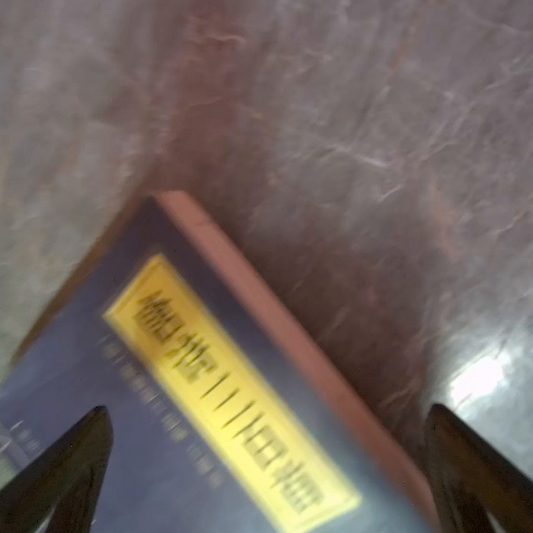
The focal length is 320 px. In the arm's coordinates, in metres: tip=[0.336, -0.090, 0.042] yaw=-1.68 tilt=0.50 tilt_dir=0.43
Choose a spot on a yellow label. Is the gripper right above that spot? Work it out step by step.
Yellow label: pixel (206, 374)
Where the gripper would land: (270, 406)
Offset right in the picture ≈ -0.023 m
Offset up in the picture ≈ 0.008 m
Picture right, in the arm's axes = (cos(yaw), sin(yaw)) = (cos(-1.68), sin(-1.68)) = (-0.109, -0.994)
Picture up, in the arm's axes = (-sin(yaw), cos(yaw)) = (0.994, -0.109)
Move = offset right × picture right + offset up × picture up = -0.023 × (-0.109, -0.994) + 0.008 × (0.994, -0.109) = (0.010, 0.022) m
Goal = tip + move = (0.336, -0.090) + (0.010, 0.022) = (0.346, -0.068) m
Length of the move = √(0.010² + 0.022²) = 0.024 m
Lined up (within 0.02 m)? 0.024 ≥ 0.02, so no
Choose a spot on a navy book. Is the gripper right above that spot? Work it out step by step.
Navy book: pixel (254, 450)
Where the gripper would land: (270, 406)
Offset right in the picture ≈ -0.005 m
Offset up in the picture ≈ -0.015 m
Picture right, in the arm's axes = (cos(yaw), sin(yaw)) = (cos(-1.68), sin(-1.68)) = (-0.109, -0.994)
Picture up, in the arm's axes = (-sin(yaw), cos(yaw)) = (0.994, -0.109)
Move = offset right × picture right + offset up × picture up = -0.005 × (-0.109, -0.994) + (-0.015) × (0.994, -0.109) = (-0.014, 0.007) m
Goal = tip + move = (0.336, -0.090) + (-0.014, 0.007) = (0.322, -0.083) m
Length of the move = √((-0.014)² + 0.007²) = 0.016 m
Lined up (within 0.02 m)? 0.016 < 0.02, so yes
